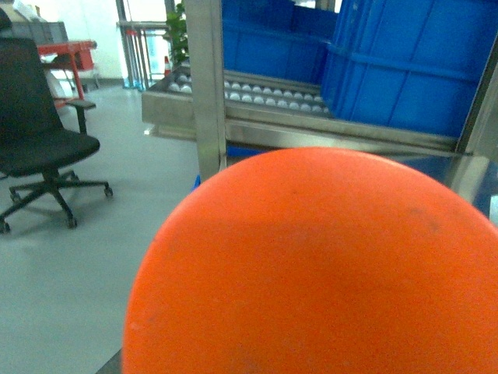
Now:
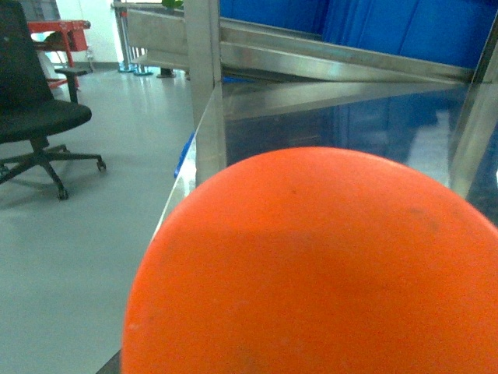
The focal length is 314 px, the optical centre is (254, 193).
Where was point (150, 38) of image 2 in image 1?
[162, 115]
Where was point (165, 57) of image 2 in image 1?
[174, 130]
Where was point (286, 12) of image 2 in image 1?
[287, 65]
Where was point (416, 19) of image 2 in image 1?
[404, 94]
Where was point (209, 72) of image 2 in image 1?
[215, 148]
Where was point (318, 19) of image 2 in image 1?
[317, 71]
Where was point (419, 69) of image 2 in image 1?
[407, 140]
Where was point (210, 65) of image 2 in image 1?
[216, 142]
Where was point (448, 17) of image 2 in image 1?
[433, 93]
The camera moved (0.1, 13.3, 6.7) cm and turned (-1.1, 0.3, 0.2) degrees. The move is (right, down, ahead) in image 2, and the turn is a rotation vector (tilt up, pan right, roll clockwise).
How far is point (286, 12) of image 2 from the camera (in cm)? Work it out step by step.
In image 1: (287, 65)
Lens distortion: small
With the camera's turn undone = (287, 65) rotated by (1.1, -0.3, -0.2) degrees = (285, 58)
Parallax in y = 58 - 12 = 46 px
Pixels from centre = 58 - 193 = -135 px
Depth = (focal length × move down - pixels from centre × move ahead) / parallax = (314 × 13.3 - (-135) × 6.7) / 46 = (4176.2 - (-904.5)) / 46 = 5080.7 / 46 = 110.5 cm
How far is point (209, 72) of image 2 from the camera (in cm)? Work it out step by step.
In image 1: (215, 148)
Lens distortion: small
With the camera's turn undone = (215, 148) rotated by (1.1, -0.3, -0.2) degrees = (213, 142)
Parallax in y = 142 - 72 = 70 px
Pixels from centre = 142 - 193 = -51 px
Depth = (focal length × move down - pixels from centre × move ahead) / parallax = (314 × 13.3 - (-51) × 6.7) / 70 = (4176.2 - (-341.7)) / 70 = 4517.9 / 70 = 64.5 cm
